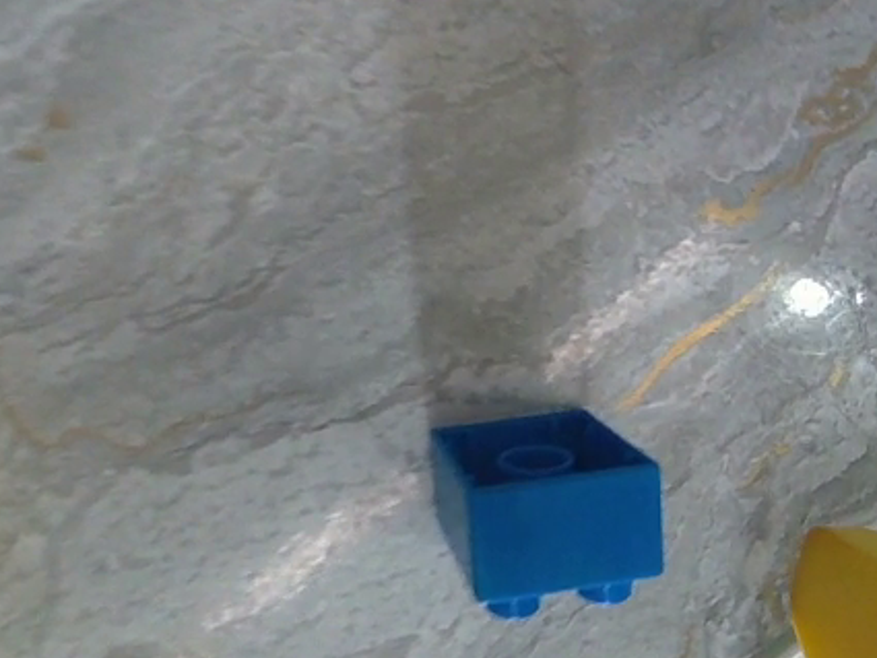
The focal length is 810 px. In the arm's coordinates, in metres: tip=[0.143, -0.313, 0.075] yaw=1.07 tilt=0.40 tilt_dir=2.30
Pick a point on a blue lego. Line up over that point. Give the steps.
Blue lego: pixel (547, 506)
Where the gripper would land: (340, 440)
Offset right in the picture ~ 0.029 m
Offset up in the picture ~ -0.003 m
Picture right, in the arm's axes = (cos(yaw), sin(yaw)) = (cos(1.07), sin(1.07)) = (0.480, 0.877)
Picture up, in the arm's axes = (-sin(yaw), cos(yaw)) = (-0.877, 0.480)
Move = offset right * picture right + offset up * picture up = 0.029 * (0.480, 0.877) + (-0.003) * (-0.877, 0.480) = (0.017, 0.024) m
Goal = tip + move = (0.143, -0.313) + (0.017, 0.024) = (0.160, -0.289) m
Distance to move = sqrt(0.017**2 + 0.024**2) = 0.029 m
Already lined up (within 0.02 m)? 0.029 >= 0.02, so no
